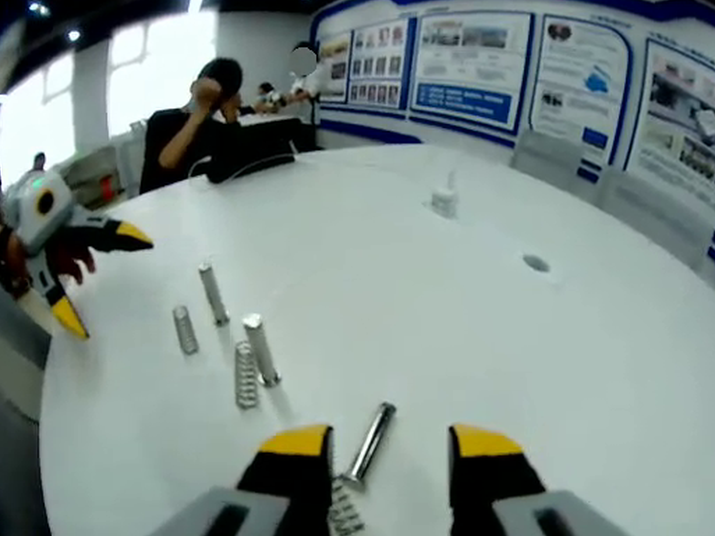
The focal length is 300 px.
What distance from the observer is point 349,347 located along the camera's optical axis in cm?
22.1

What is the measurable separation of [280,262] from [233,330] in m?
0.107

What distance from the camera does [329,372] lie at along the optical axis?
0.200 m

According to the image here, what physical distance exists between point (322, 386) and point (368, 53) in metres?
3.706

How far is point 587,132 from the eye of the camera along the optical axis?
1.312m

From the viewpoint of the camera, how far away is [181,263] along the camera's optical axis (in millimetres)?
317

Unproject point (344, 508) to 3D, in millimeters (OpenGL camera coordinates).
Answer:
(-11, -129, -119)

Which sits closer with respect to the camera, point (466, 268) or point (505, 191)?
point (466, 268)

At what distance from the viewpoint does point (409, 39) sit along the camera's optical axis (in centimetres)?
225.6

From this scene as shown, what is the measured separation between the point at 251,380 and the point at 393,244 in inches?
9.23

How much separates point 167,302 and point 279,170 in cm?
46.9

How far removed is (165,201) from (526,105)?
2199 mm

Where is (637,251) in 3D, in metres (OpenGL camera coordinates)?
(0.609, 0.053, -0.424)

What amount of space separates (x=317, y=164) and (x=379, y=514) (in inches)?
27.33

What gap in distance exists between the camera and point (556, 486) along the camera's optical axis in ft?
0.370

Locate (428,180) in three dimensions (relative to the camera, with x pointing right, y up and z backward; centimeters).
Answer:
(15.1, 19.4, -60.8)

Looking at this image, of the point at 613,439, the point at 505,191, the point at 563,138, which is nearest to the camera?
the point at 613,439

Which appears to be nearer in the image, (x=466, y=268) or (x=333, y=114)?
(x=466, y=268)

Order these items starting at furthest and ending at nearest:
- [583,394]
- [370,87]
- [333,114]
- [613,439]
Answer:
[333,114], [370,87], [583,394], [613,439]

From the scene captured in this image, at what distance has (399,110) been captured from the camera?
2.729 meters

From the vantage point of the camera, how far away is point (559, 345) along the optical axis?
217 millimetres

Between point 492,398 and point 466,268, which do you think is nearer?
point 492,398

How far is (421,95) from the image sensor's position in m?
2.419
